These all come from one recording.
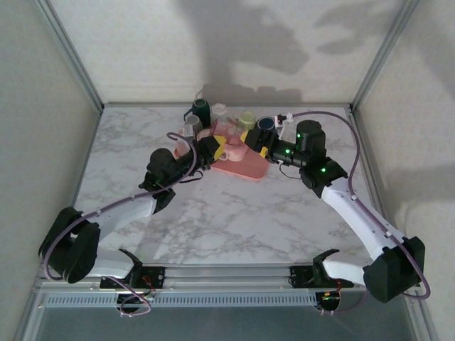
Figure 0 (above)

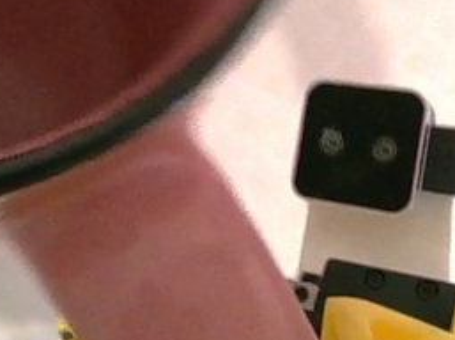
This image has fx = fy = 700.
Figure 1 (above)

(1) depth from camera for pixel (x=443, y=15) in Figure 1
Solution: The distance between the lens and pixel (x=443, y=15) in Figure 1 is 71.2 cm.
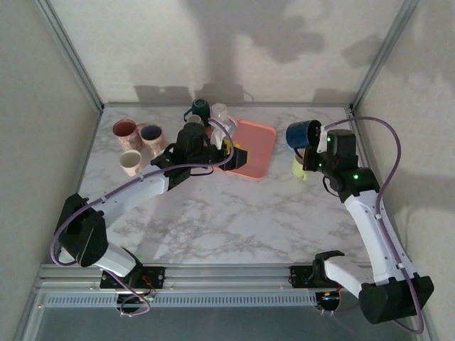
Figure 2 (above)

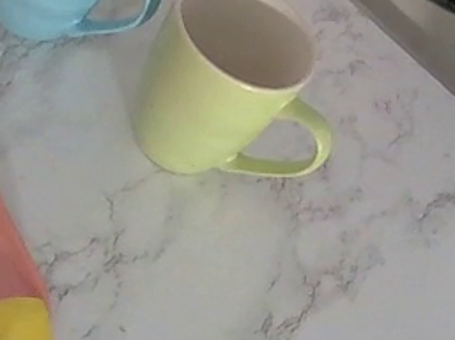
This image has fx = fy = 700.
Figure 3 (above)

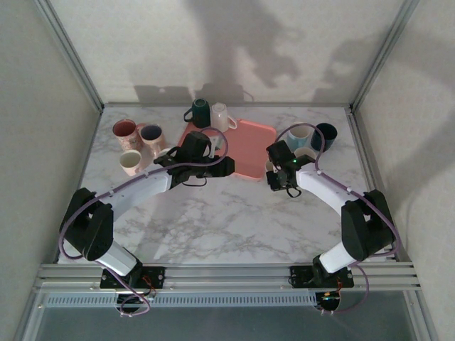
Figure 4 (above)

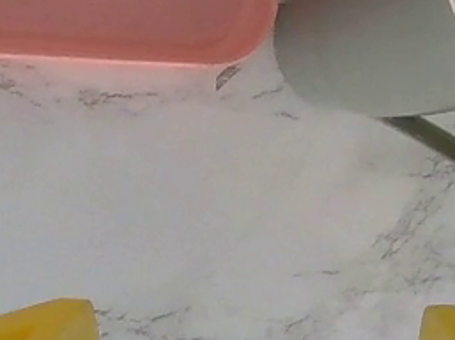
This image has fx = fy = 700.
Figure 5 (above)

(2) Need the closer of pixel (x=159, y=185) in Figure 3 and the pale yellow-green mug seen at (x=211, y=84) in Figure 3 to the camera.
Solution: Of the two, pixel (x=159, y=185) in Figure 3 and the pale yellow-green mug seen at (x=211, y=84) in Figure 3, the one nearest the camera is the pale yellow-green mug seen at (x=211, y=84) in Figure 3.
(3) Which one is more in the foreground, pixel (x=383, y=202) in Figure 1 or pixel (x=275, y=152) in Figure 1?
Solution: Between pixel (x=275, y=152) in Figure 1 and pixel (x=383, y=202) in Figure 1, the nearer to the camera turns out to be pixel (x=383, y=202) in Figure 1.
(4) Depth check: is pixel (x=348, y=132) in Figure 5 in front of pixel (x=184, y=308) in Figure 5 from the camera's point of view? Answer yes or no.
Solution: No
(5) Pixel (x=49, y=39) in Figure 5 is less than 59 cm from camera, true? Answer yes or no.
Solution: Yes
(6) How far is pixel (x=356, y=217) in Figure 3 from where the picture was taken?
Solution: The depth at pixel (x=356, y=217) in Figure 3 is 47.2 cm.
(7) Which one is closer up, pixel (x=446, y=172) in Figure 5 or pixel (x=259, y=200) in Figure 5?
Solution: Between pixel (x=446, y=172) in Figure 5 and pixel (x=259, y=200) in Figure 5, the one closer to the camera is pixel (x=259, y=200) in Figure 5.
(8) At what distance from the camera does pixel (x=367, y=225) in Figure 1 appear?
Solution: Pixel (x=367, y=225) in Figure 1 is at a depth of 23.3 cm.
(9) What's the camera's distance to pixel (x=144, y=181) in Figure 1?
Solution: From where the picture was taken, pixel (x=144, y=181) in Figure 1 is about 6.8 cm away.
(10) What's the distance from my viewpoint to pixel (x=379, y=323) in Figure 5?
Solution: The depth at pixel (x=379, y=323) in Figure 5 is 31.7 cm.
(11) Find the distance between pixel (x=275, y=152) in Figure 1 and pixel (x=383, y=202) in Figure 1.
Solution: From pixel (x=275, y=152) in Figure 1 to pixel (x=383, y=202) in Figure 1 it is 48.4 cm.
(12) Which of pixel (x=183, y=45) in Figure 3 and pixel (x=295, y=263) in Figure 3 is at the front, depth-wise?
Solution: Out of pixel (x=183, y=45) in Figure 3 and pixel (x=295, y=263) in Figure 3, closest to the camera is pixel (x=183, y=45) in Figure 3.
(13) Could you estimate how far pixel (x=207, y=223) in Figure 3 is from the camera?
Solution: Pixel (x=207, y=223) in Figure 3 has a depth from the camera of 41.6 cm.
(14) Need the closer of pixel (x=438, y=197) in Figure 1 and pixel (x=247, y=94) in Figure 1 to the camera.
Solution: Comparing how far pixel (x=438, y=197) in Figure 1 and pixel (x=247, y=94) in Figure 1 are from the camera, the nearer is pixel (x=438, y=197) in Figure 1.
